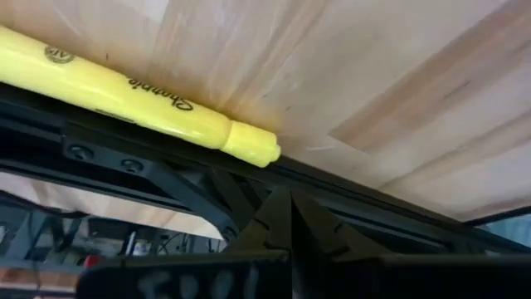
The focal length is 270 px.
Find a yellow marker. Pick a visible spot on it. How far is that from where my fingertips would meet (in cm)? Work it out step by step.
Where the fingertips would meet: pixel (292, 199), depth ≈ 11.0 cm
Yellow marker: pixel (41, 69), depth ≈ 9.0 cm
Ahead = object depth - fingertip depth = 9.0 - 11.0 = -2.0 cm
Right of the fingertips ≈ -8.7 cm
Down from the fingertips ≈ -4.7 cm
Total distance = √(ahead² + right² + down²) = √((-2.0)² + (-8.7)² + (-4.7)²) = 10.1 cm
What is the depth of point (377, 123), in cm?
12.9
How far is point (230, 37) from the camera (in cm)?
9.3
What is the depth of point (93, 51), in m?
0.099
